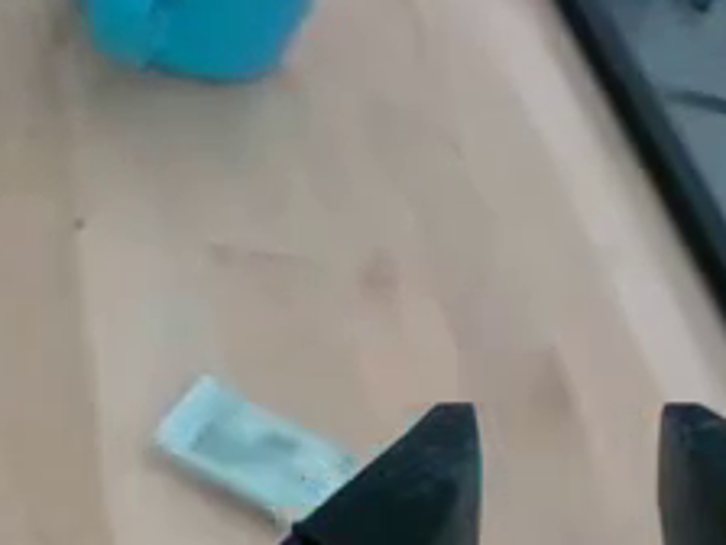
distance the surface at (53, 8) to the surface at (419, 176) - 167 mm
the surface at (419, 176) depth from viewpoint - 468 mm
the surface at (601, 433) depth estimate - 411 mm
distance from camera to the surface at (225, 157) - 422 mm
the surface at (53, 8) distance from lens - 434 mm
